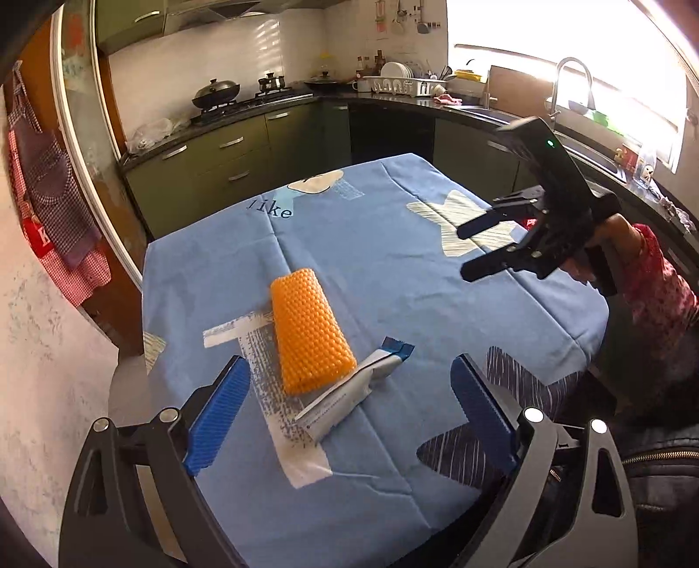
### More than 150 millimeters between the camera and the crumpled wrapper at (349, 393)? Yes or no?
Yes

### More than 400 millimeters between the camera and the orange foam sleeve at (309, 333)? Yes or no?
No

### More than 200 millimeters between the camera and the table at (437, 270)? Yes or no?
Yes

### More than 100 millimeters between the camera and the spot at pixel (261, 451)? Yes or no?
Yes

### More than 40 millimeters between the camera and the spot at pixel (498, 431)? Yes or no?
Yes

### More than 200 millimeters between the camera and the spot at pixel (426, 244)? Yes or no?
Yes

